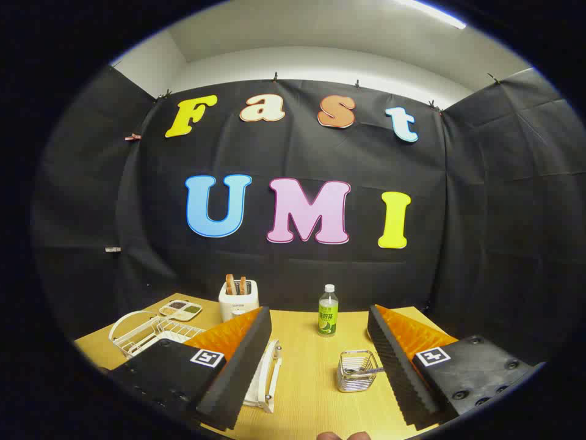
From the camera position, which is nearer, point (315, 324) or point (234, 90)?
point (315, 324)

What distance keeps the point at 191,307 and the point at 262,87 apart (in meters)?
1.275

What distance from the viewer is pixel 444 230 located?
0.854 m

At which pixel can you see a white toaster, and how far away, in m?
(238, 299), 0.521 m

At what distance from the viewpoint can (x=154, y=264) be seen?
824 mm

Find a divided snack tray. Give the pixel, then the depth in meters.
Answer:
(180,309), 0.616 meters

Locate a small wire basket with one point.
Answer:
(357, 370)

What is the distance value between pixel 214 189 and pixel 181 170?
9.29 inches

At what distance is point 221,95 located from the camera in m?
0.867

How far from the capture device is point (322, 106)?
0.873m

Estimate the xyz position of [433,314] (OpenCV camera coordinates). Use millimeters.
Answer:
(760, 607, 788)

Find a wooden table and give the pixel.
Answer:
(305,391)

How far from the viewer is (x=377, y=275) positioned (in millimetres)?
811

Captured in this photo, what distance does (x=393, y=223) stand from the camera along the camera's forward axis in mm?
832

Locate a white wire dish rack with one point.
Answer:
(149,333)

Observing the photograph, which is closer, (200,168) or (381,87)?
(200,168)

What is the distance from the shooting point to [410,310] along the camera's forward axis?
0.649m

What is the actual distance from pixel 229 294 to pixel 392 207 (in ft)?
2.589

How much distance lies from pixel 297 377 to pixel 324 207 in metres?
0.705

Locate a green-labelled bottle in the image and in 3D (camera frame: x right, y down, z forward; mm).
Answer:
(328, 311), at (95, 308, 521)

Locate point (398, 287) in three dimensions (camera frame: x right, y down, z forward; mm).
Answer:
(498, 374, 814)

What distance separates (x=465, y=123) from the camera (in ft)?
2.381

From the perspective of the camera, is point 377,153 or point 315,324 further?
point 377,153
